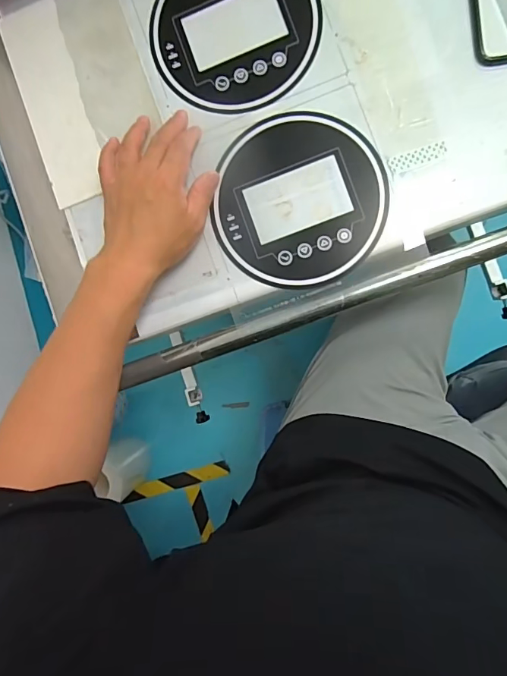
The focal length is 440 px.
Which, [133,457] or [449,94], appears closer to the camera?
[449,94]

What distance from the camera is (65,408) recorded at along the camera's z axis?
0.340m

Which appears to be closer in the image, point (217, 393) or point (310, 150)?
point (310, 150)

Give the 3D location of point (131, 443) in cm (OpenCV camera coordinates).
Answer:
(-31.7, 27.4, 117.6)

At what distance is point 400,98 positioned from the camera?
39.8cm

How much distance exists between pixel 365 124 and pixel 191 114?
6.71 inches

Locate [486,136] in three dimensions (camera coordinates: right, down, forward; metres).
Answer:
(0.215, -0.186, 0.385)

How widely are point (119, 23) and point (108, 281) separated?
0.281m

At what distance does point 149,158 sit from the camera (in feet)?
1.297

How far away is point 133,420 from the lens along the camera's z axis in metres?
1.176

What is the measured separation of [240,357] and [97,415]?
0.758 metres

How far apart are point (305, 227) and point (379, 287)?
0.299ft

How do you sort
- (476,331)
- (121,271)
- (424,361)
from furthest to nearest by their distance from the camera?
(476,331) > (424,361) > (121,271)

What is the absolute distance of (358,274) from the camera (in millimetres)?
408

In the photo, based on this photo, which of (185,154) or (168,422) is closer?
(185,154)

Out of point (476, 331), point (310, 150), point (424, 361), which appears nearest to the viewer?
point (310, 150)

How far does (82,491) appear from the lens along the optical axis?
1.129 feet

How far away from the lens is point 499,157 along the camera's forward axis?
383 millimetres

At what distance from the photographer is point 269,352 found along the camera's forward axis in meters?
1.095

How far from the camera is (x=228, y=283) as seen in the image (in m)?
0.426

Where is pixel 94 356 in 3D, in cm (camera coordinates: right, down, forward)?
(-12.4, 1.4, 35.0)

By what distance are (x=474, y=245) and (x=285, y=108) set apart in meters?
0.222

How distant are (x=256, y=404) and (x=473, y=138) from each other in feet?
2.728
